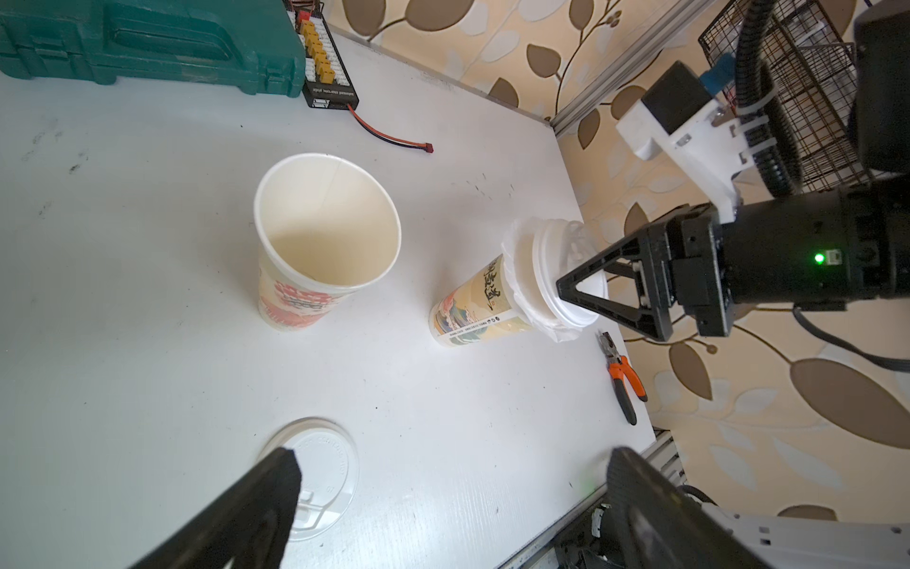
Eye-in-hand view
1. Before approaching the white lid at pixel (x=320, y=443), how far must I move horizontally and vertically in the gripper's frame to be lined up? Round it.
12 centimetres left, 16 centimetres down.
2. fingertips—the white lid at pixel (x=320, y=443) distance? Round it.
About 24 centimetres.
